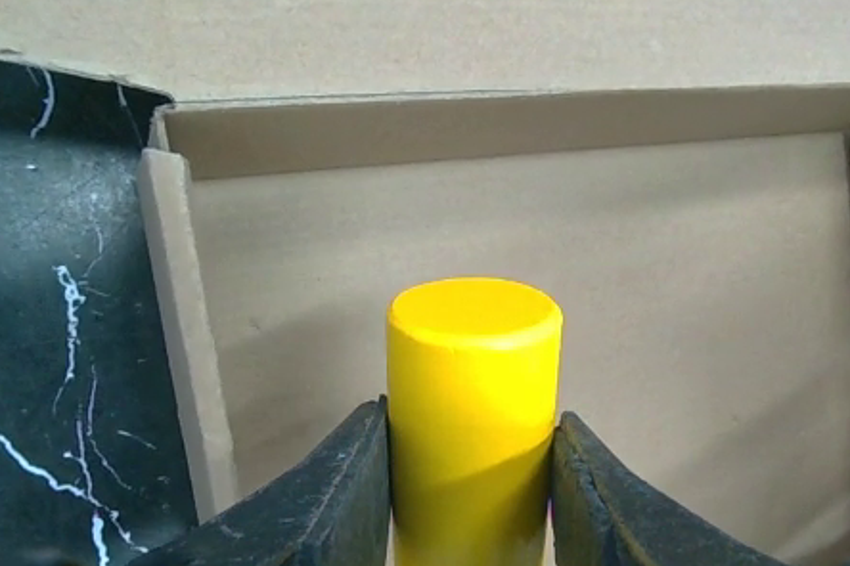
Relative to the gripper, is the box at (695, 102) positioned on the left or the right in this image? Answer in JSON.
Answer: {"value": "right"}
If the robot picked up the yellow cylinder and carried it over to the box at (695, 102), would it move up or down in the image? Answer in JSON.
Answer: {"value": "up"}
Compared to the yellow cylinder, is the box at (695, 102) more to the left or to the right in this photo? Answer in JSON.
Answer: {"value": "right"}
